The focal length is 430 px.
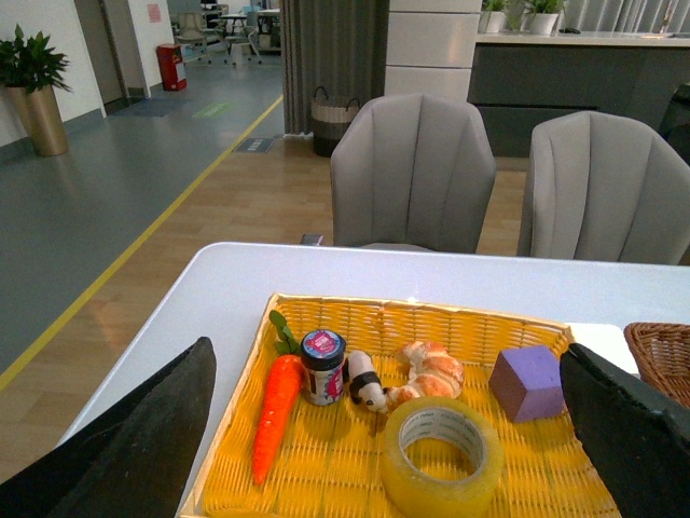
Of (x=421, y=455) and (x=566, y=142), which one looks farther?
(x=566, y=142)

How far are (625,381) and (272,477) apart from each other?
0.407 m

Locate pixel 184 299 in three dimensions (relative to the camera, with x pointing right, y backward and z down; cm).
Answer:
(-25.8, -69.6, 5.6)

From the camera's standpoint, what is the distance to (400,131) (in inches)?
41.54

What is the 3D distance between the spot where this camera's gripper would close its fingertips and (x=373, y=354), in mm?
473

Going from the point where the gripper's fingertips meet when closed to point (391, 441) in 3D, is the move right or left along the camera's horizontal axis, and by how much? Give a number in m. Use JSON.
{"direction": "right", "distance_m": 0.036}

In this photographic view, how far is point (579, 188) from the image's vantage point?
3.288ft

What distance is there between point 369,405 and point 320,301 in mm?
150

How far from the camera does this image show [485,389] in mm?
522

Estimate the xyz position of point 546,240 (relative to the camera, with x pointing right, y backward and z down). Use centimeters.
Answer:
(46.7, -99.1, -5.7)

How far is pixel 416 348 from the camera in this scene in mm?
523

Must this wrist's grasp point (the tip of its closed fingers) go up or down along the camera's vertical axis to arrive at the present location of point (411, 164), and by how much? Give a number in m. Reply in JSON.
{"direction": "up", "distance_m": 0.275}

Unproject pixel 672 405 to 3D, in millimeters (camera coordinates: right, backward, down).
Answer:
(58, -76, 25)

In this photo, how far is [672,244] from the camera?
38.72 inches

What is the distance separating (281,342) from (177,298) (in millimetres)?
268

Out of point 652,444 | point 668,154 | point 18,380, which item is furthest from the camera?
point 18,380

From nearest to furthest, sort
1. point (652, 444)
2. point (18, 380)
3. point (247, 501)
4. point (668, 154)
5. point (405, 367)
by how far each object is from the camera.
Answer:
1. point (652, 444)
2. point (247, 501)
3. point (405, 367)
4. point (668, 154)
5. point (18, 380)

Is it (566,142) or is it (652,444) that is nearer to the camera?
(652,444)

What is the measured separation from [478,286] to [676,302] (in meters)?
0.318

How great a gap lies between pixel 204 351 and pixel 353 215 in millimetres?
1068

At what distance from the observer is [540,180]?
0.972 meters

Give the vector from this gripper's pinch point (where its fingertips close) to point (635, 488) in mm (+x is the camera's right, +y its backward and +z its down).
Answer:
(44, 24, 19)

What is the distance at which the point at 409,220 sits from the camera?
3.789 feet

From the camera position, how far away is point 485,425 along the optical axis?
414 millimetres

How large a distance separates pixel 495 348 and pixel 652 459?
1.658ft

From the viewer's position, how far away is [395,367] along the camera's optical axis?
547 millimetres

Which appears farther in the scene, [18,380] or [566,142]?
[18,380]
